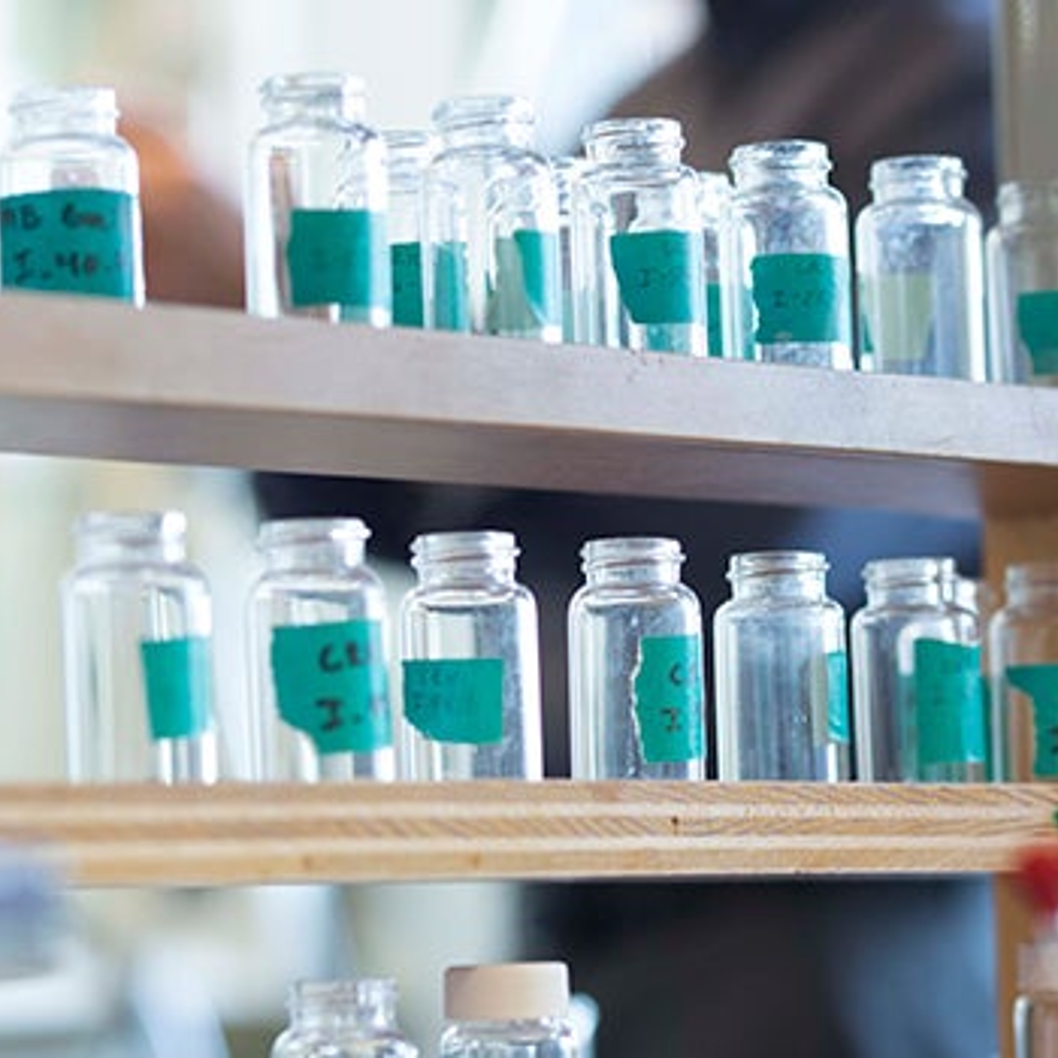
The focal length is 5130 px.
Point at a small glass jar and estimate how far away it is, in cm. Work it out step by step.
Location: (137, 654)
Edges: (128, 512), (143, 781)
Span in the image = √((143 − 128)² + (781 − 512)²) = 269 px
Physical span ≈ 5.4 cm
Depth = focal length × physical span / span in the image = 5130 × 5.4 / 269 = 103.0 cm
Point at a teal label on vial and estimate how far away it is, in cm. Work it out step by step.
Location: (334, 684)
Edges: (303, 627), (367, 751)
Span in the image = √((367 − 303)² + (751 − 627)²) = 140 px
Physical span ≈ 2.8 cm
Depth = focal length × physical span / span in the image = 5130 × 2.8 / 140 = 102.6 cm
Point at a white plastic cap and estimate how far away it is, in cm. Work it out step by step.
Location: (506, 993)
Edges: (445, 996), (569, 986)
Span in the image = √((569 − 445)² + (996 − 986)²) = 124 px
Physical span ≈ 2.6 cm
Depth = focal length × physical span / span in the image = 5130 × 2.6 / 124 = 107.6 cm
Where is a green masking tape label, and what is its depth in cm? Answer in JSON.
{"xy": [71, 243], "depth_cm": 99.7}
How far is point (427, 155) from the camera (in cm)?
108.2
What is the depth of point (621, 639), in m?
1.105
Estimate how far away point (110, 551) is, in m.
1.037
